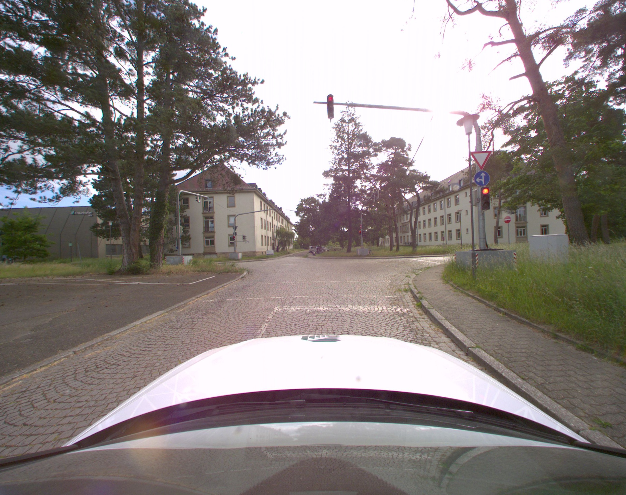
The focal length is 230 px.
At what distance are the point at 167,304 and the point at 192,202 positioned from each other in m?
40.8

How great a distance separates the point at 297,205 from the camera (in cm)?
5412

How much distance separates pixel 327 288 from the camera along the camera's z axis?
8321 millimetres

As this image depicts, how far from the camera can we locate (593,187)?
15.2m

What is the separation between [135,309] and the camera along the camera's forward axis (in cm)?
624

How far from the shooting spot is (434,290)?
7.28 metres

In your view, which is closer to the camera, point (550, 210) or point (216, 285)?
point (216, 285)

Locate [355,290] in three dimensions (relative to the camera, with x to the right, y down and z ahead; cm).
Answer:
(131, 149, 808)

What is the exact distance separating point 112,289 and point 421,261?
20.9 meters

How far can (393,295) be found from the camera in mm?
7241

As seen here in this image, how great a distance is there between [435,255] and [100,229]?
44698 millimetres

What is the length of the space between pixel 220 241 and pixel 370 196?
2743 cm

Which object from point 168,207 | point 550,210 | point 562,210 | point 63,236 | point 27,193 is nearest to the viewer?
point 27,193

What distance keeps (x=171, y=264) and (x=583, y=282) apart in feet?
69.3

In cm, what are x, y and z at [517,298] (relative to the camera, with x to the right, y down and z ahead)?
(395, 103, 463)

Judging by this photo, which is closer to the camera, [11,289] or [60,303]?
[60,303]

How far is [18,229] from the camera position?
96.3 feet

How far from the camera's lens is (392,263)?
18.9 meters

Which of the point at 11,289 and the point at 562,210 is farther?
the point at 562,210

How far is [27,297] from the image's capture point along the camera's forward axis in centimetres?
770

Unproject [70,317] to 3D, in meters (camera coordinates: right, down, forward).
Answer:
(-5.79, 1.65, 5.50)

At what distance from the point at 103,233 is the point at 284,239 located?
35819mm

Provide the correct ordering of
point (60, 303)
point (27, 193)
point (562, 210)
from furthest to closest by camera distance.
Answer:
point (562, 210) → point (27, 193) → point (60, 303)
